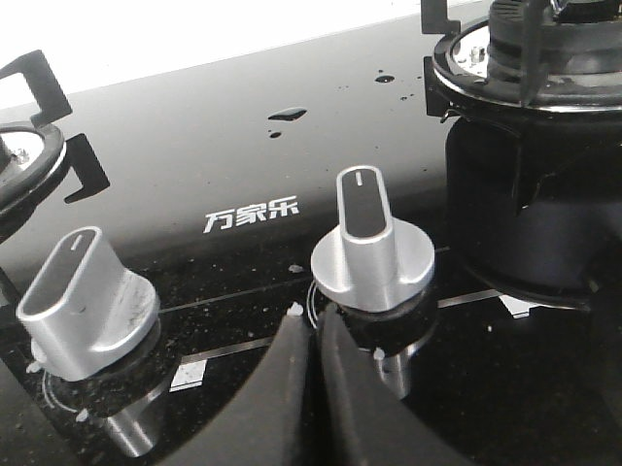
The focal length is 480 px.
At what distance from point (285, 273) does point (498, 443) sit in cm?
9.9

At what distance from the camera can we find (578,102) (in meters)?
0.247

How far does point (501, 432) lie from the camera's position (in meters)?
0.129

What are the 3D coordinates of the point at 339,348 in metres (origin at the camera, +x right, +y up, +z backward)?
(0.006, -0.026, -0.094)

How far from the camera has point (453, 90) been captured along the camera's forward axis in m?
0.299

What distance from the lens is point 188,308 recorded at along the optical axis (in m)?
0.193

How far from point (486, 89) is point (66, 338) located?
0.251 m

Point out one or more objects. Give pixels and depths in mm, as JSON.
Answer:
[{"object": "silver control knob", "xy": [370, 252], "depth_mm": 143}]

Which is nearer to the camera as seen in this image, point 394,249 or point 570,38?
point 394,249

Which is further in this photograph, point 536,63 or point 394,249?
point 536,63

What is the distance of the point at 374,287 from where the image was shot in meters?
0.150

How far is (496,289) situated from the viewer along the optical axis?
16.9cm

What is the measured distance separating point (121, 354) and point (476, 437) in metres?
0.112

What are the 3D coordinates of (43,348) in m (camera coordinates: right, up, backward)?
(-0.083, -0.042, -0.150)

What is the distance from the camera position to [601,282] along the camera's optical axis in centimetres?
16.3

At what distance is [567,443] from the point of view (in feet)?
0.405

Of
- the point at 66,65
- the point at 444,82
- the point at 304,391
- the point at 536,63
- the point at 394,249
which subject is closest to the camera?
the point at 304,391

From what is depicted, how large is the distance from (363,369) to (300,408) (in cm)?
1.6
